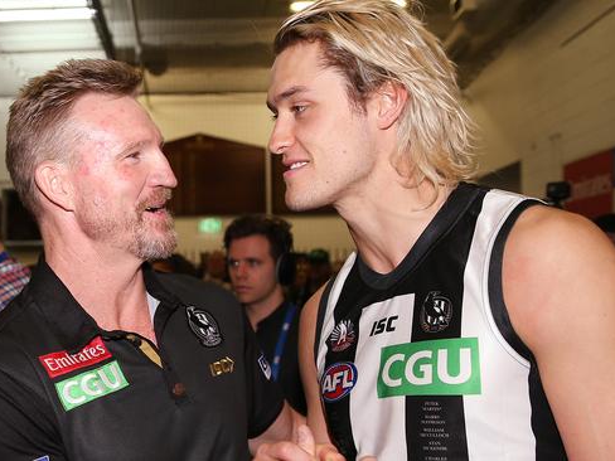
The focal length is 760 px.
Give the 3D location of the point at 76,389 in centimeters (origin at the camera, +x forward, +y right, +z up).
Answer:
(159, -49, -34)

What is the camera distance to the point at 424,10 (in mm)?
2182

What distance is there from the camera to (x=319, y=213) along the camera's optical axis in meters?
10.4

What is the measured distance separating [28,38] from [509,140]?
543 cm

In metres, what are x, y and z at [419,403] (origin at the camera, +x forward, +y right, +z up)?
(1.53, 0.22, -0.35)

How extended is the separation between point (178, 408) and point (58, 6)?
21.3ft

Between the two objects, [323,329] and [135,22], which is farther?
[135,22]

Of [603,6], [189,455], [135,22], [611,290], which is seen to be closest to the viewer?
[611,290]

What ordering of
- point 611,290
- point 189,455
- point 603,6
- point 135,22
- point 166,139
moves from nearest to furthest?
point 611,290 < point 189,455 < point 603,6 < point 135,22 < point 166,139

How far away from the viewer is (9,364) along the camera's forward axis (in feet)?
5.12

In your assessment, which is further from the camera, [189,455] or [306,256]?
[306,256]

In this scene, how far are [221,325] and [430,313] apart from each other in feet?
1.99

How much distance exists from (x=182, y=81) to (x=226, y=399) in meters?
8.64

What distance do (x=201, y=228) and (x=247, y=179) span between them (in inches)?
39.4

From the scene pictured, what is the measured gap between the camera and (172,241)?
6.20 ft

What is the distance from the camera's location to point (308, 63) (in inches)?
72.1

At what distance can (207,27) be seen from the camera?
8.06 m

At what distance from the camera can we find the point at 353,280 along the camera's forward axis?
1848mm

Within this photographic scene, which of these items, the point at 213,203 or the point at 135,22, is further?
the point at 213,203

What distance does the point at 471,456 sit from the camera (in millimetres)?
1460

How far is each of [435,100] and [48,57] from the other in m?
7.34

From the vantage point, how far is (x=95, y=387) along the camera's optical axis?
162cm

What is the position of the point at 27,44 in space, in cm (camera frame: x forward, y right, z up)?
(828, -310, 206)
